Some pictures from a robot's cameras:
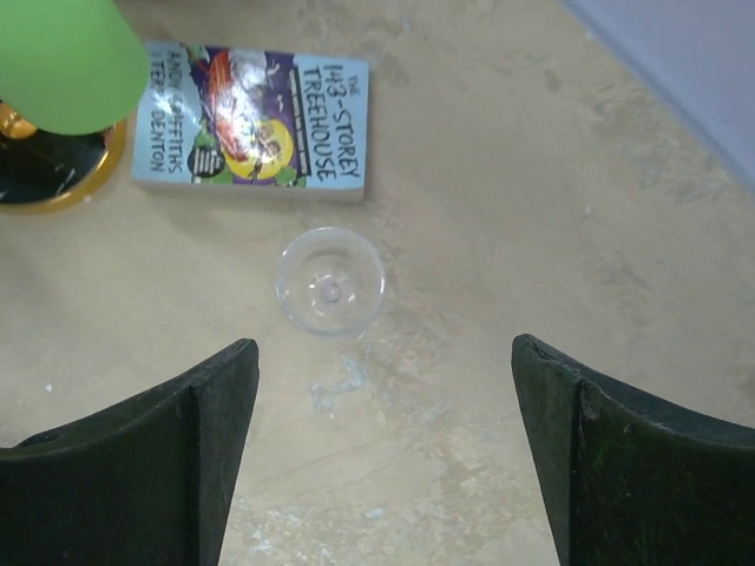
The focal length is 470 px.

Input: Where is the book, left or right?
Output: left
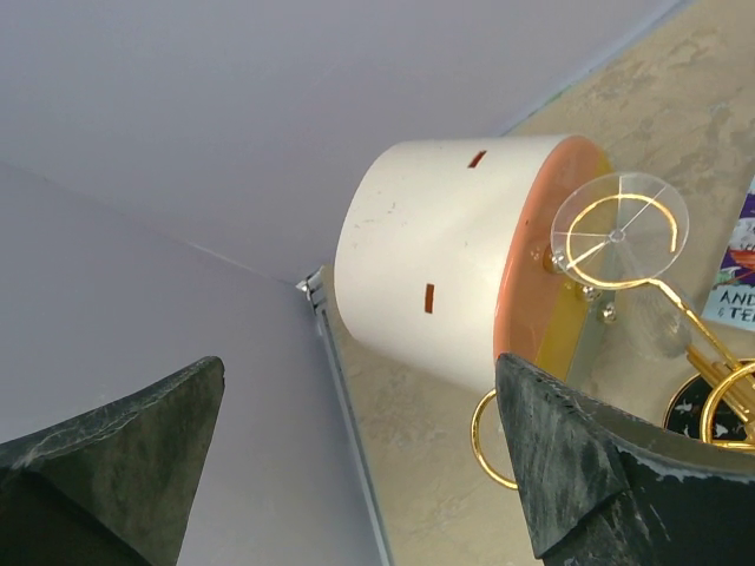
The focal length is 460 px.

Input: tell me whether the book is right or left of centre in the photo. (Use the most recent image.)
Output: right
